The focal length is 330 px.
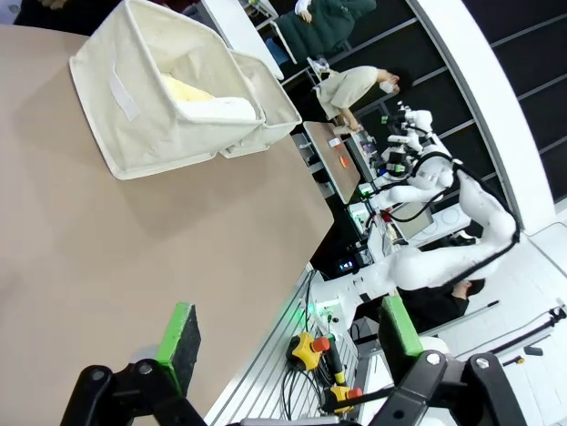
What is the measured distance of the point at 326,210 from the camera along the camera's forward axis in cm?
116.4

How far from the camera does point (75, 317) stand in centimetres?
27.0

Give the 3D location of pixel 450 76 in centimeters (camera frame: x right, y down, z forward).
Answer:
(239.9, -196.9, 406.3)

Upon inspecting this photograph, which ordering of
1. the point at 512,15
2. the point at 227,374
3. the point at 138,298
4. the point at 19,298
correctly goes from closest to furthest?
1. the point at 19,298
2. the point at 138,298
3. the point at 227,374
4. the point at 512,15

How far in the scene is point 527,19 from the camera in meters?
3.236

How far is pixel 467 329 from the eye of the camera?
3.094 metres

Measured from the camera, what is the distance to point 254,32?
1.525 metres

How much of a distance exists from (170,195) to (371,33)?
15.807ft

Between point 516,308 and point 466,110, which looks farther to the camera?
point 466,110

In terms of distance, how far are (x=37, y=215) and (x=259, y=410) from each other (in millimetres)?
586

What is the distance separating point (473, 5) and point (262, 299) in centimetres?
509.4

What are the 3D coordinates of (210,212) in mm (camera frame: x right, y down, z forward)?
(-124, -1, 555)

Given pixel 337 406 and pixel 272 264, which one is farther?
pixel 337 406

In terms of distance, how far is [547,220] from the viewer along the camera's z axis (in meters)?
3.784

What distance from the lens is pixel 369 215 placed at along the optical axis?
225.6 centimetres

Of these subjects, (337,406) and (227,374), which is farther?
(337,406)

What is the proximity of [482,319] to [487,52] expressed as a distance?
353.6 cm

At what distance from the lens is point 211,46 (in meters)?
0.587

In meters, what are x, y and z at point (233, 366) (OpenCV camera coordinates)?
(-0.072, 0.220, 0.435)

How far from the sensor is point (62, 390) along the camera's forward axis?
8.66 inches

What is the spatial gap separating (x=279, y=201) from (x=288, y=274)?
0.673 feet

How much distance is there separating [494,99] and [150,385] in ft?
16.390

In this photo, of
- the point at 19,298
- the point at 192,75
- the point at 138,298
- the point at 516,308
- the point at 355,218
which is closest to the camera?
the point at 19,298
